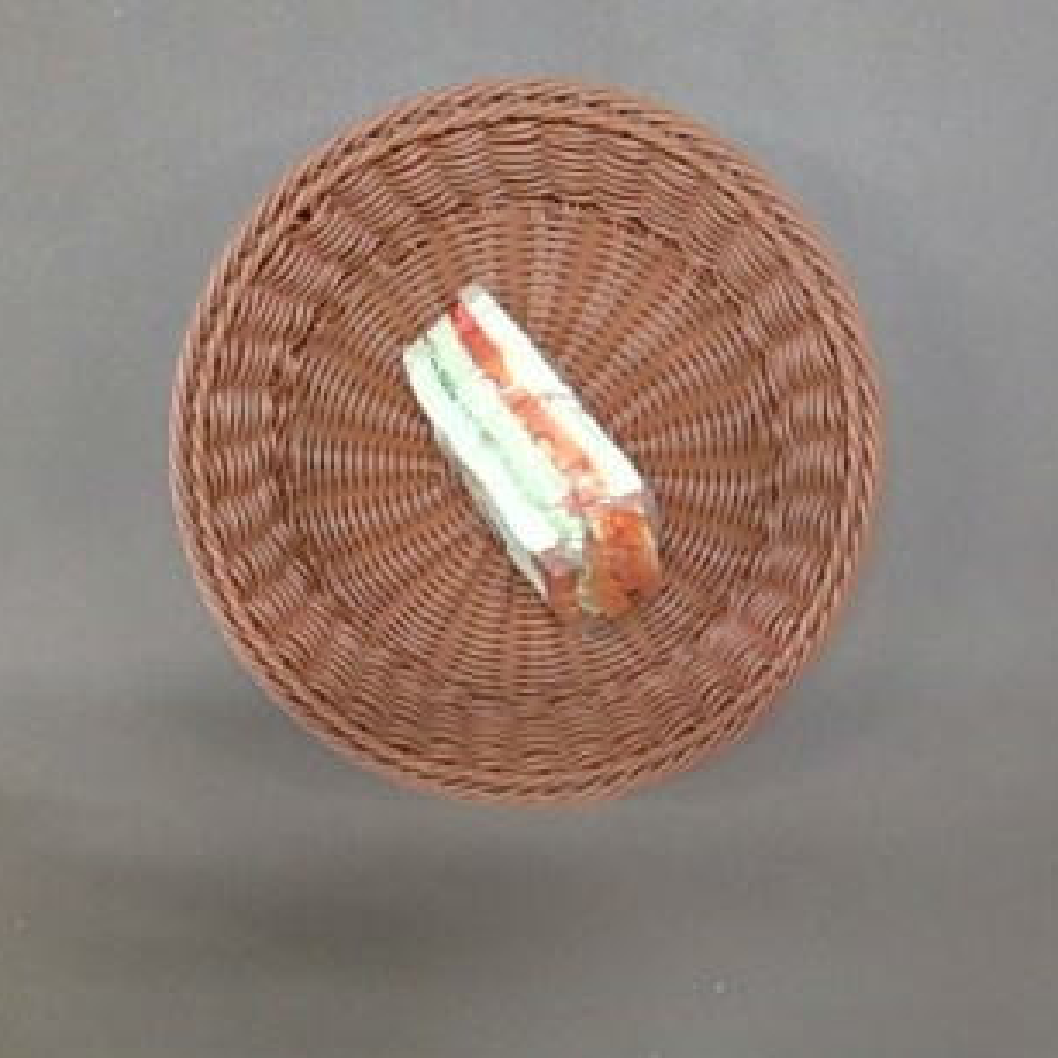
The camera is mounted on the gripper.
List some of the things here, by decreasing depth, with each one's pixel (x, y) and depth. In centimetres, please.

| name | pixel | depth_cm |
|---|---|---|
| round wicker basket | [690, 301] | 57.3 |
| wrapped sandwich | [563, 497] | 47.9 |

